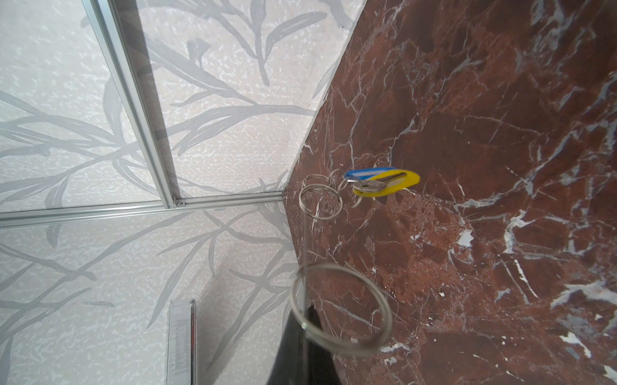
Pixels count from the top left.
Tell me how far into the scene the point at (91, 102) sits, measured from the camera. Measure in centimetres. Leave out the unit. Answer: 42.3
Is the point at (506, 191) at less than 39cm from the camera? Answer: Yep.
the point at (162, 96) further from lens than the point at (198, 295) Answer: Nope.
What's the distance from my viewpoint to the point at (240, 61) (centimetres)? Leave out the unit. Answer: 43.4
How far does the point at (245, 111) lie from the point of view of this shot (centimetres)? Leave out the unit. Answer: 53.4
